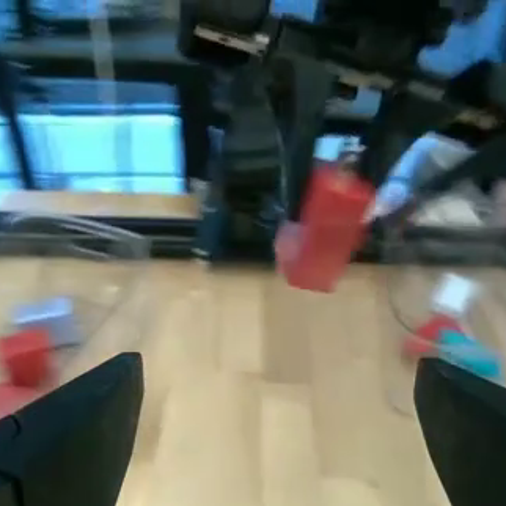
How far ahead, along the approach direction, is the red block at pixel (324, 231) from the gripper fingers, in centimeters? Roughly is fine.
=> In the gripper's forward direction, the gap from the tips to the red block at pixel (324, 231) measures 16 centimeters.
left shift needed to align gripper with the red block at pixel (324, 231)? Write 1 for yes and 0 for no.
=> 0
